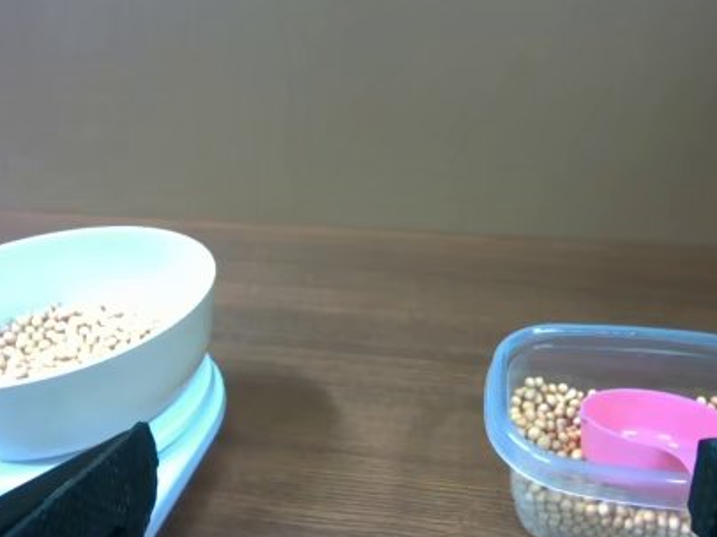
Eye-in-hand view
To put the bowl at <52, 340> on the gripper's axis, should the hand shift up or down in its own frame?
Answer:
down
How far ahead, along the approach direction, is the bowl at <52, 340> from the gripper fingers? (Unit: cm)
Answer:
22 cm
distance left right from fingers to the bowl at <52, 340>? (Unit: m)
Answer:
0.23 m to the left
